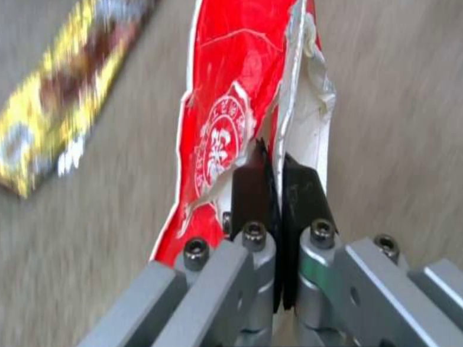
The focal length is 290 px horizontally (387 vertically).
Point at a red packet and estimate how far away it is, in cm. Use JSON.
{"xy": [257, 83], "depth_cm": 13.8}
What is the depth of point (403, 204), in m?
0.220
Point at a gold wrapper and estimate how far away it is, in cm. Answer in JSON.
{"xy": [36, 136], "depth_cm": 27.0}
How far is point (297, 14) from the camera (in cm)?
12.8
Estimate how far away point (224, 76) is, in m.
0.151
